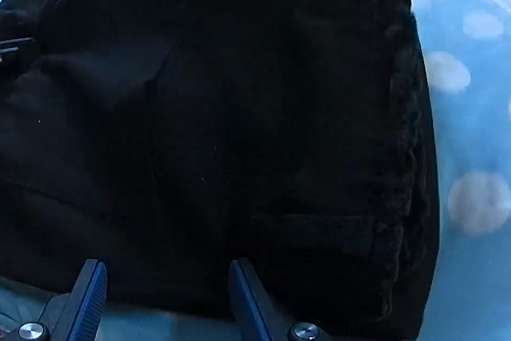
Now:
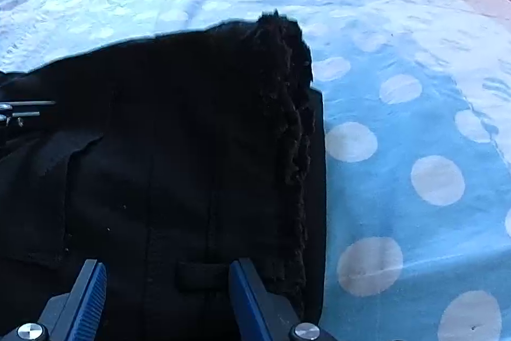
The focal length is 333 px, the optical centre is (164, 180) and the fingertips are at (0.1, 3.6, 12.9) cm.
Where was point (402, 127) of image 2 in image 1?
[491, 63]
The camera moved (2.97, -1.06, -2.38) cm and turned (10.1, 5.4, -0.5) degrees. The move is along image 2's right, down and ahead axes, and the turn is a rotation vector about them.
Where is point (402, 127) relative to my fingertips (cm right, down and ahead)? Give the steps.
Match in image 1: (491, 63)
Lens distortion: too large to triangulate
Estimated depth ~ 15.0 cm
Right of the camera ~ 13.4 cm
Down from the camera ~ -3.0 cm
From the fingertips = (right, down, depth) - fingertips = (13.4, -3.0, 15.0) - (0.1, 3.6, 12.9) = (13.3, -6.6, 2.1) cm
Between the fingers? no
